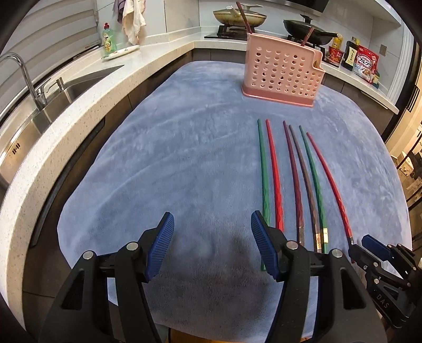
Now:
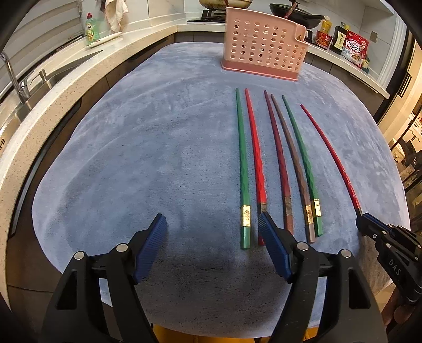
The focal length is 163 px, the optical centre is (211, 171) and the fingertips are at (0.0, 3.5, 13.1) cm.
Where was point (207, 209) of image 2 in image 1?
[235, 238]
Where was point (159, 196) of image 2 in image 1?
[193, 225]
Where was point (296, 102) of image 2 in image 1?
[311, 132]
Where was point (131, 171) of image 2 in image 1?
[165, 201]
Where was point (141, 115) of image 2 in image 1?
[170, 144]
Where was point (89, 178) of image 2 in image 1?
[122, 203]
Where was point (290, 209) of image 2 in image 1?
[302, 237]
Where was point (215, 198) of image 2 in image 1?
[241, 228]
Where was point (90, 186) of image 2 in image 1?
[123, 212]
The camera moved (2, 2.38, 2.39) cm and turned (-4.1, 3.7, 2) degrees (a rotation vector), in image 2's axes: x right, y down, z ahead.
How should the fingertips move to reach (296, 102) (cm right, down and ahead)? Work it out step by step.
Match in image 1: (311, 132)
Lens distortion: too large to triangulate
Estimated depth: about 24.7 cm
Right of the camera: about 15.3 cm
Down from the camera: about -12.4 cm
From the fingertips = (right, down, depth) - fingertips = (15.3, -12.4, 24.7) - (0.0, 3.5, 13.1) = (15.3, -15.9, 11.6) cm
Between the fingers? no
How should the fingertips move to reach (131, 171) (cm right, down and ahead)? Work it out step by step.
Match in image 1: (165, 201)
Lens distortion: too large to triangulate
Estimated depth: about 15.8 cm
Right of the camera: about -8.5 cm
Down from the camera: about 0.1 cm
From the fingertips = (right, down, depth) - fingertips = (-8.5, 0.1, 15.8) - (0.0, 3.5, 13.1) = (-8.5, -3.4, 2.7) cm
Between the fingers? no
